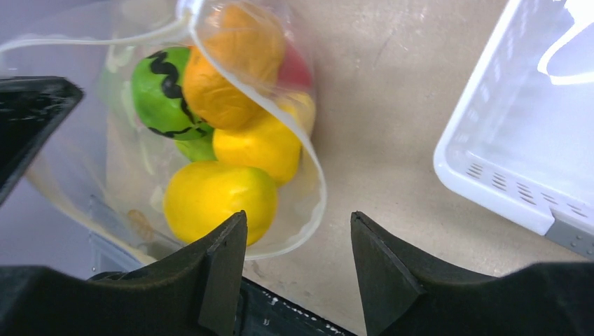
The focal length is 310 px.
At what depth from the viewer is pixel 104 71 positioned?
515 mm

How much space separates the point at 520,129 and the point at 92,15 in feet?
2.02

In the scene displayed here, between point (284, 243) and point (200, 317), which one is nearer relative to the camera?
point (200, 317)

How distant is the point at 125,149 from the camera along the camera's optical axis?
50.0 cm

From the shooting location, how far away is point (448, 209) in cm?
24.8

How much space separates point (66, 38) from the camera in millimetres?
472

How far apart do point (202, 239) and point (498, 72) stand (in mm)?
199

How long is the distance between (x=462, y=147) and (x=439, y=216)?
0.07m

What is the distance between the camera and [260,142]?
21.9 cm

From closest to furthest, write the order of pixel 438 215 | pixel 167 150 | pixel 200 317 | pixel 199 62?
pixel 200 317
pixel 199 62
pixel 438 215
pixel 167 150

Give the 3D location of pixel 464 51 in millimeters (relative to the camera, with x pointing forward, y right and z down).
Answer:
(233, 125, -93)

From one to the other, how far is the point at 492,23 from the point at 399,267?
0.23m

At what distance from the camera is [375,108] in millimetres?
273

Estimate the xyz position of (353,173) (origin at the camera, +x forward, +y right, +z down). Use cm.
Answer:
(29.0, 4.8, 0.2)

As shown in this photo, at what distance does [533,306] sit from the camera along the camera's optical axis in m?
0.04

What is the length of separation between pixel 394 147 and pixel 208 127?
0.16 m

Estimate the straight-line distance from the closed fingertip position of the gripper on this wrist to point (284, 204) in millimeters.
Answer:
189

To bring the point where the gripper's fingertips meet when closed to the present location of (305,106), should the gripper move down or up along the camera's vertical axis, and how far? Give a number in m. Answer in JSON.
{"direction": "up", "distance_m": 0.075}

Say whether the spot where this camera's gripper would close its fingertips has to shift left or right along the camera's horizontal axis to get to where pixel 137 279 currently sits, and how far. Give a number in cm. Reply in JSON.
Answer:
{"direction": "left", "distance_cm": 3.8}

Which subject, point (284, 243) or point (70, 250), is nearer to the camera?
point (284, 243)

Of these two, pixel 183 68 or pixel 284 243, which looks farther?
pixel 284 243

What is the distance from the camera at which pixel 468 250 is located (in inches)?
9.54

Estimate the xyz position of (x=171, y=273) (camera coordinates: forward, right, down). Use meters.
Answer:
(0.077, -0.033, 0.026)

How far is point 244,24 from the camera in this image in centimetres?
19.5

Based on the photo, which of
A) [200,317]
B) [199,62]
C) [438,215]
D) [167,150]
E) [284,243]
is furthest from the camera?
[167,150]

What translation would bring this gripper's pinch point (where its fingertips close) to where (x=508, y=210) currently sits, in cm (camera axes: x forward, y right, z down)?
(0.8, 10.8, -0.6)

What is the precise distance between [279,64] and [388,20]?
0.363 feet
